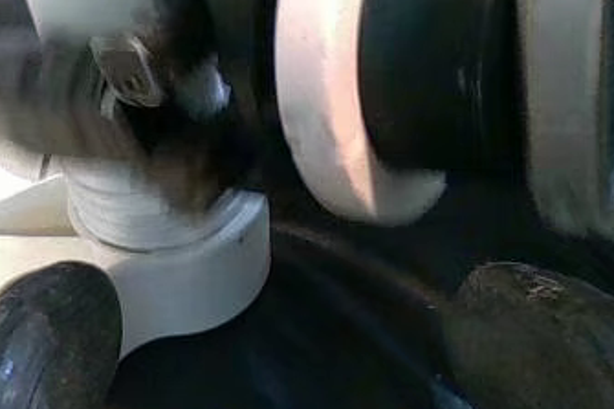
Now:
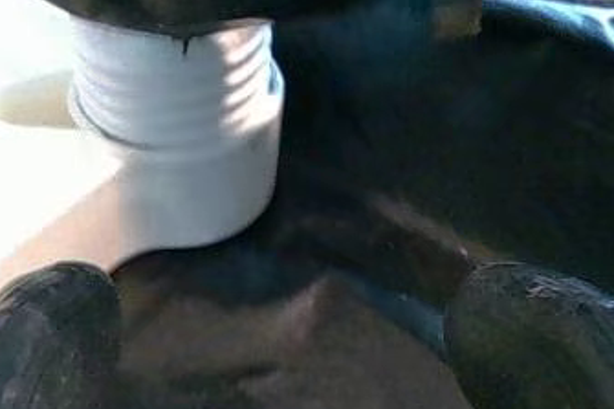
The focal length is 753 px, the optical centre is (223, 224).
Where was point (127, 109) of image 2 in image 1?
[107, 209]
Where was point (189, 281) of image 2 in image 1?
[180, 359]
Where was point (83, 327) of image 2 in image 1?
on the gripper
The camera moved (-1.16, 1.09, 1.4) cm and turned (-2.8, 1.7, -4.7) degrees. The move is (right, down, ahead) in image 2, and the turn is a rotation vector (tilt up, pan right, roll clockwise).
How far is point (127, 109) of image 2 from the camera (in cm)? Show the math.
In image 1: (107, 209)
Lens distortion: small
Corrected for the turn = (107, 209) rotated by (2.8, -1.7, 4.7) degrees = (87, 162)
Disparity in y = 162 - 109 = 53 px
Pixels from centre = 162 - 224 = -62 px
Depth = (focal length · move down - pixels from centre · move ahead) / disparity = (753 · 1.09 - (-62) · 1.4) / 53 = (820.77 - (-86.8)) / 53 = 907.57 / 53 = 17.1 cm
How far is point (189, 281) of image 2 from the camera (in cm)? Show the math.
In image 1: (180, 359)
Lens distortion: small
Corrected for the turn = (180, 359) rotated by (2.8, -1.7, 4.7) degrees = (149, 317)
Disparity in x = 149 - 189 = -40 px
Pixels from centre = 149 - 223 = -74 px
Depth = (focal length · move right - pixels from centre · move ahead) / disparity = (753 · (-1.16) - (-74) · 1.4) / (-40) = (-873.48 - (-103.6)) / (-40) = -769.88 / (-40) = 19.2 cm
